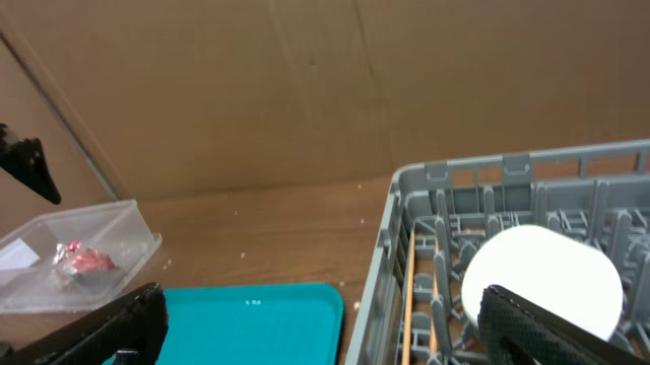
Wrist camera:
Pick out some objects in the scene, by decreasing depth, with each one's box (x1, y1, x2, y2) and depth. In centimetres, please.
- clear plastic bin: [0, 200, 161, 313]; 58.8 cm
- red plastic-wrapped item: [53, 241, 118, 275]; 52.3 cm
- gray plastic dish rack: [345, 140, 650, 365]; 45.8 cm
- teal tray: [157, 284, 343, 365]; 40.4 cm
- white plate: [461, 225, 624, 341]; 22.6 cm

